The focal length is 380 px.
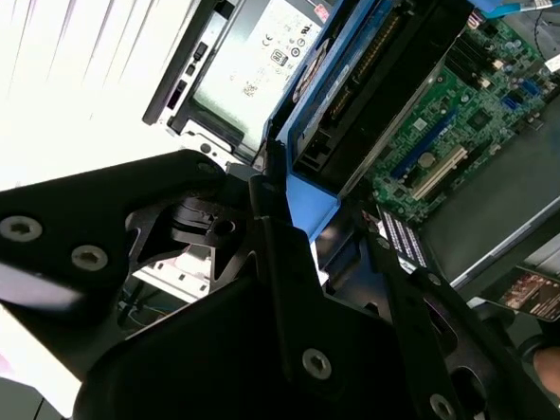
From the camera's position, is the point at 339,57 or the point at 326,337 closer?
the point at 326,337

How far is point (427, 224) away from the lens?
50.2 cm

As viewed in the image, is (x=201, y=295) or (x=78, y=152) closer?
(x=78, y=152)

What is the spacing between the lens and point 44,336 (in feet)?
0.20

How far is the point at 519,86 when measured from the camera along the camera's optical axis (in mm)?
416

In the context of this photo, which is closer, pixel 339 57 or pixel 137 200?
pixel 137 200

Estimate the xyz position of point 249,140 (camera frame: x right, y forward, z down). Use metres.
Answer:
(-0.026, 0.326, -0.060)

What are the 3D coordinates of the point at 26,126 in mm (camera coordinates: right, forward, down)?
(-343, 504, -113)

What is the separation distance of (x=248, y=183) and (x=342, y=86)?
0.171ft

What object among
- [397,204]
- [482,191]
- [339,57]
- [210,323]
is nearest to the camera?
[210,323]

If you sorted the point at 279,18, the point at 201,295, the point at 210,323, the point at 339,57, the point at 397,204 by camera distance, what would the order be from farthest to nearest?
1. the point at 201,295
2. the point at 397,204
3. the point at 279,18
4. the point at 339,57
5. the point at 210,323

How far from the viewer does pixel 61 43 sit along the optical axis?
445mm

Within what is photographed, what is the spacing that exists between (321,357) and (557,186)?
0.36m

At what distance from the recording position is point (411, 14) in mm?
122

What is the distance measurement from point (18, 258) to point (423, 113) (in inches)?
17.77

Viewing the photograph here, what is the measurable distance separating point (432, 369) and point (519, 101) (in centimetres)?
44.9

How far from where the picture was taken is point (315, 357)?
0.07 meters

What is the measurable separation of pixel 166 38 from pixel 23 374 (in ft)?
1.45

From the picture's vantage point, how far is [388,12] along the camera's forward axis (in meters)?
0.12

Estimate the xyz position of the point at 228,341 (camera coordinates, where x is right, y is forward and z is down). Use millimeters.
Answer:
(-9, 69, 24)

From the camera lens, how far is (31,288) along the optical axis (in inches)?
2.44

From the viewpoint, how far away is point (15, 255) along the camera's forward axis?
0.06 m
